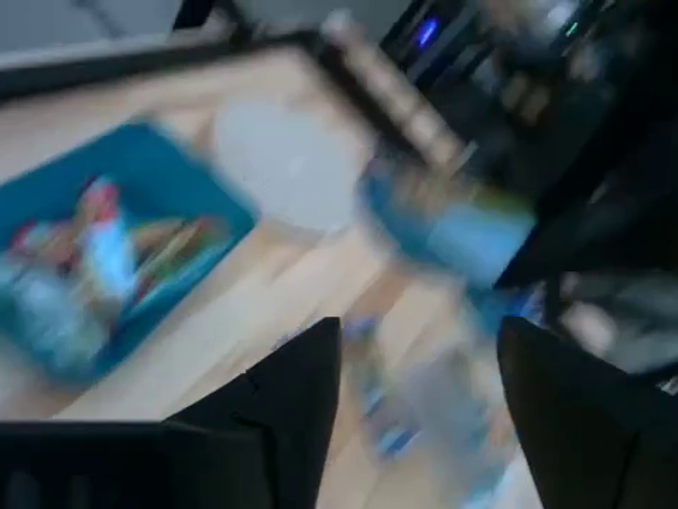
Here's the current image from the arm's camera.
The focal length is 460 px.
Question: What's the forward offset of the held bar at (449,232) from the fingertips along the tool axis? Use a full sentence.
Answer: Counting only the direction the gripper points, the held bar at (449,232) is ahead of the jaw tips by 5.2 centimeters.

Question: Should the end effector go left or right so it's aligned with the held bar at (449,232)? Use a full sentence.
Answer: In this image, the held bar at (449,232) sits on the gripper's right.

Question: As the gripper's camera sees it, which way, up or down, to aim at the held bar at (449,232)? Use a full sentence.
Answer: Aiming the end effector at the held bar at (449,232) requires, in the camera image, a move up.

